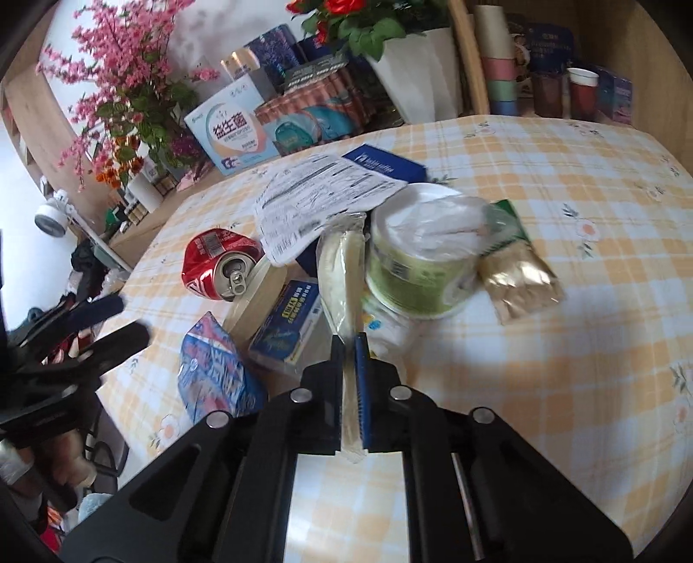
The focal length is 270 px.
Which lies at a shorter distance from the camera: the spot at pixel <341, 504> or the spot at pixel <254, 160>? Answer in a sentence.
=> Of the spot at pixel <341, 504> and the spot at pixel <254, 160>, the camera is closer to the spot at pixel <341, 504>.
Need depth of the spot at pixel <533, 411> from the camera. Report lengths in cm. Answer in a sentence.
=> The z-distance from the camera to the spot at pixel <533, 411> is 11.5 cm.
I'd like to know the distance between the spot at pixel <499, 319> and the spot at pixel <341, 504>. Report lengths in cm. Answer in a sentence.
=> Going straight from the spot at pixel <499, 319> to the spot at pixel <341, 504> covers 16.0 cm.
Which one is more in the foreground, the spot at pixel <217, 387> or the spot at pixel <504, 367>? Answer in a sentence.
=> Comparing the spot at pixel <217, 387> with the spot at pixel <504, 367>, the nearer to the camera is the spot at pixel <504, 367>.
